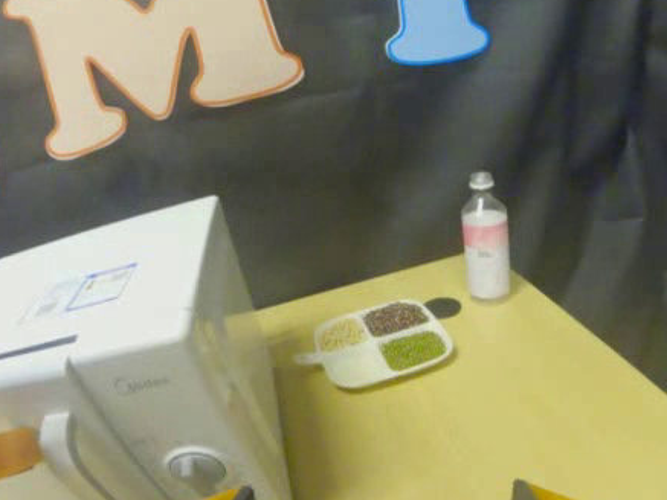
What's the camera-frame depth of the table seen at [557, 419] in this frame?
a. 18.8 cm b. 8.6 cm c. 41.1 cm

c.

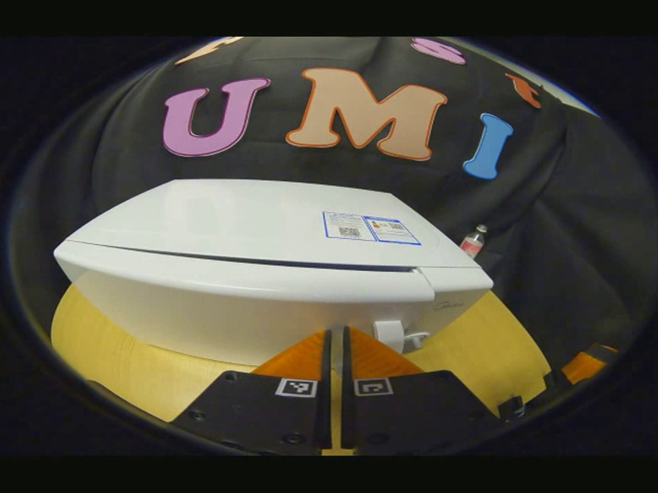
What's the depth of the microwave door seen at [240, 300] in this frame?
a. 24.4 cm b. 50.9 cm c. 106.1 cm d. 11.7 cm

d.

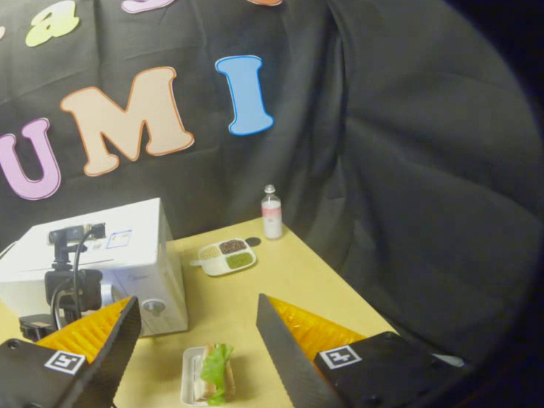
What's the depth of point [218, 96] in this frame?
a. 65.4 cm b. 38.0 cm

a.

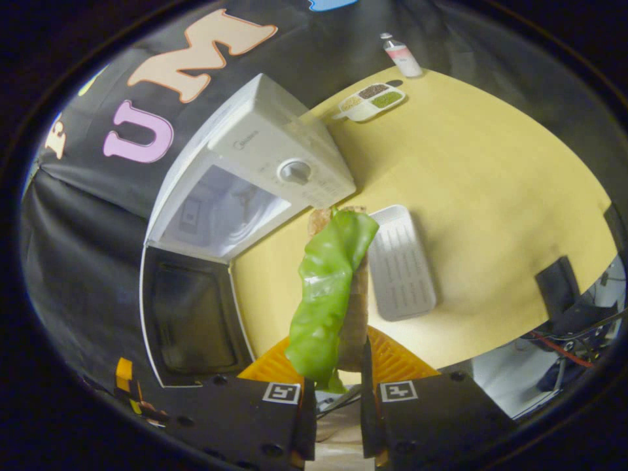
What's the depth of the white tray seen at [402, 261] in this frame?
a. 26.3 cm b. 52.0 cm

a.

